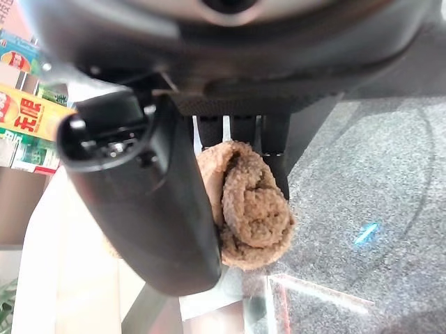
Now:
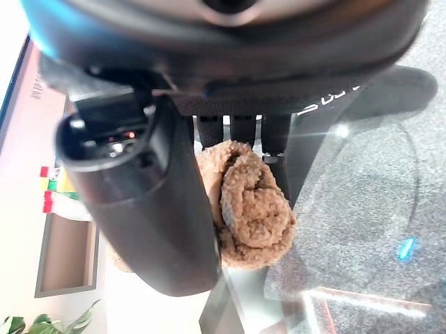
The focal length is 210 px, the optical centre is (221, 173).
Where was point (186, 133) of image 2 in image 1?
on the gripper
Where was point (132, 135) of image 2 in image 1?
moved
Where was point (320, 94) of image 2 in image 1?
on the gripper
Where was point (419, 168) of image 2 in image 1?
[434, 167]
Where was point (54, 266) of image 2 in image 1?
out of view
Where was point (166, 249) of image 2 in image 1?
moved
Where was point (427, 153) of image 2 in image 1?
out of view
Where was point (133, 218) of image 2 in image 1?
on the gripper
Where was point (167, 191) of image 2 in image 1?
on the gripper
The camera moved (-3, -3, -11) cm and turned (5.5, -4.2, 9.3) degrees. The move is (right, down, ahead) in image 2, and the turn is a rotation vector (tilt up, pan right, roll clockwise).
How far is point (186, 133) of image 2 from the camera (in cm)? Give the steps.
Match in image 1: it moves with the camera, so can't triangulate
Estimated depth: about 7.6 cm
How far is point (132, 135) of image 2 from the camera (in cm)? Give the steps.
Match in image 1: it moved, so can't triangulate
Estimated depth: about 6.1 cm
